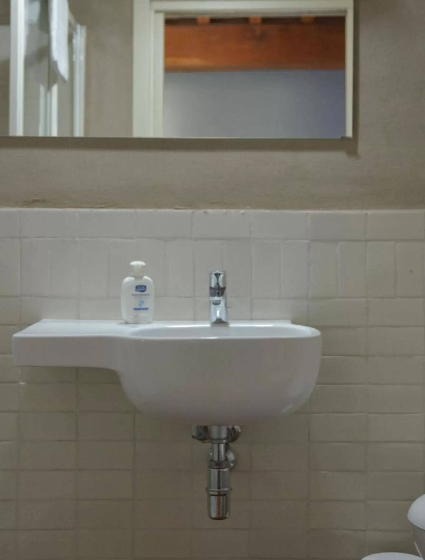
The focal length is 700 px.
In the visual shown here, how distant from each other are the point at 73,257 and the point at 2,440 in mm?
476

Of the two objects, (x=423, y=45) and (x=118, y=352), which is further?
(x=423, y=45)

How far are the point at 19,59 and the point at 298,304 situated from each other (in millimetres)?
903

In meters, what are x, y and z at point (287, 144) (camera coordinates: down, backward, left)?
(-0.33, -1.72, -0.19)

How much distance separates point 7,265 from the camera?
1720 mm

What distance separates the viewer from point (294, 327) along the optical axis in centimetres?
157

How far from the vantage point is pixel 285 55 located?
171 centimetres

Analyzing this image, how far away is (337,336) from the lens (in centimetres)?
171

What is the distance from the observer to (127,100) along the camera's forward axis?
67.7 inches

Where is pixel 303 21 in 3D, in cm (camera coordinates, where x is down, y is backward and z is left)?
(-63, -170, -22)

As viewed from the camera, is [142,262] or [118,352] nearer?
[118,352]

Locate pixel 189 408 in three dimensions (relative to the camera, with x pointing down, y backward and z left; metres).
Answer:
(0.25, -1.39, 0.05)

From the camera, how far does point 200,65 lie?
5.62 feet

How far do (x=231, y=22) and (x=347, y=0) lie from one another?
0.29m

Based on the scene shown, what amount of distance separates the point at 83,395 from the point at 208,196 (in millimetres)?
573

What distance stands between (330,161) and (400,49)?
0.32 meters

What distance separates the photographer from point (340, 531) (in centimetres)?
170

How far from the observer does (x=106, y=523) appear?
1710 millimetres

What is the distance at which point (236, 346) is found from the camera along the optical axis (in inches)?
53.3

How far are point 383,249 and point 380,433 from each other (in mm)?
447

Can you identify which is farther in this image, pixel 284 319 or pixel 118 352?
pixel 284 319
